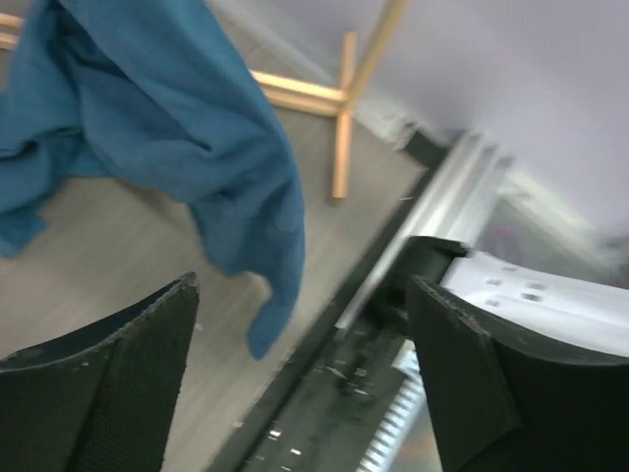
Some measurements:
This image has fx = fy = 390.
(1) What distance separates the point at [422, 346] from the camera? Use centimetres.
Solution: 13.1 cm
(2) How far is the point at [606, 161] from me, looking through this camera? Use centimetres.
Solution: 50.5 cm
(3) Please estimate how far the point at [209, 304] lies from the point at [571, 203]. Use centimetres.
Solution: 54.6 cm
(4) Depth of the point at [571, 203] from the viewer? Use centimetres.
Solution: 58.3 cm
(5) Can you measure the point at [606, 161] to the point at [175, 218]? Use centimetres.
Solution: 55.7 cm
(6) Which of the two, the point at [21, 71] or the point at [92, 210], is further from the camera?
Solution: the point at [92, 210]
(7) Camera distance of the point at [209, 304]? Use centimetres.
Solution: 42.8 cm
